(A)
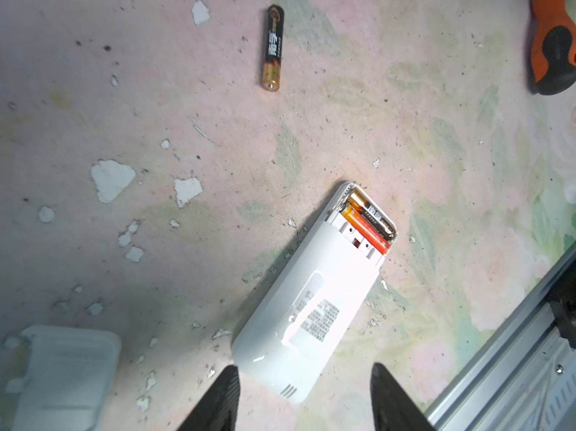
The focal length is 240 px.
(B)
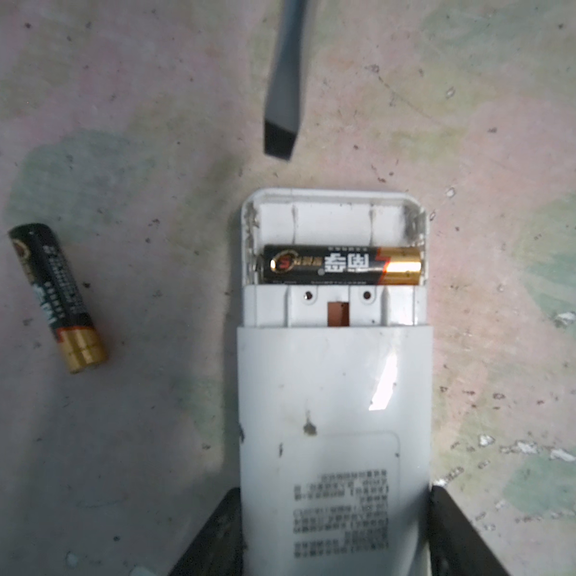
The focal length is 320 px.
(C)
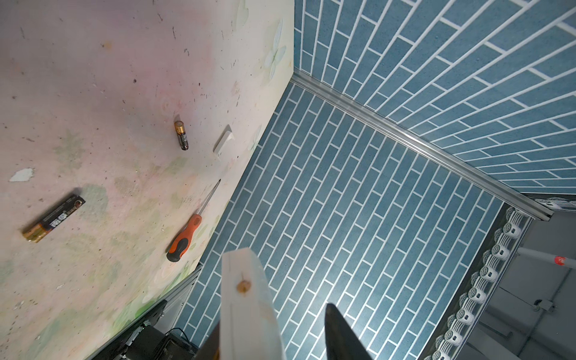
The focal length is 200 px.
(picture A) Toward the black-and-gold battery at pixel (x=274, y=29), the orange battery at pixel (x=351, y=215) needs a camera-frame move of 48 mm to the left, 101 mm up and 16 mm back.
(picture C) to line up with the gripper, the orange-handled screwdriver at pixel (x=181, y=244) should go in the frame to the right.
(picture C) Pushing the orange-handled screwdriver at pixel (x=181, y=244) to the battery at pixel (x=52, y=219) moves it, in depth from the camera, closer
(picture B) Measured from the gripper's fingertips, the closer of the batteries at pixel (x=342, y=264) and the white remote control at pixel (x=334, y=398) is the white remote control.
